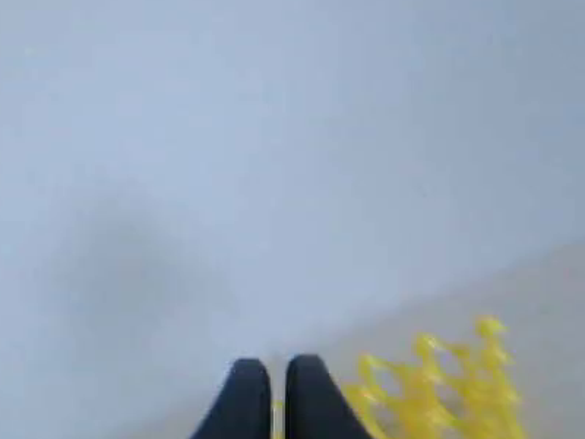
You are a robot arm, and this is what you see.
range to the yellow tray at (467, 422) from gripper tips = 40.8 centimeters
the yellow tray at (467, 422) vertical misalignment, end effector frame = 23.2 centimeters down
